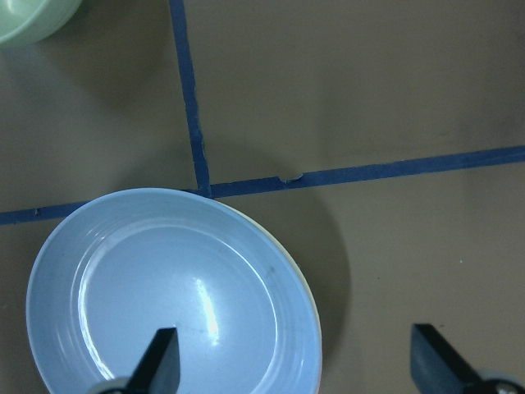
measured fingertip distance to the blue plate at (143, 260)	6.0 inches
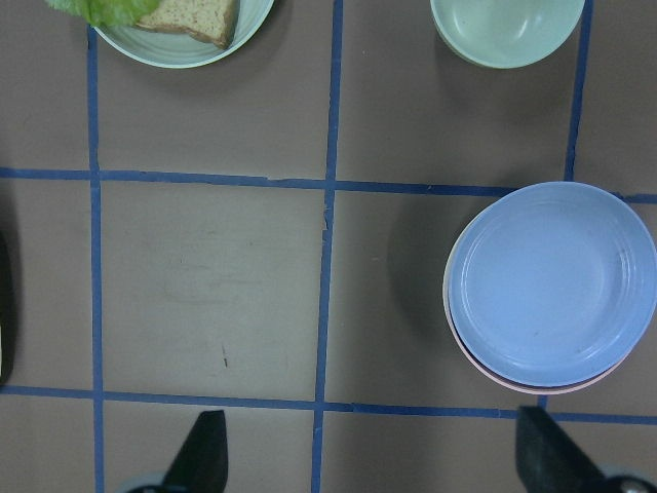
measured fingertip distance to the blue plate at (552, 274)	15.6 inches
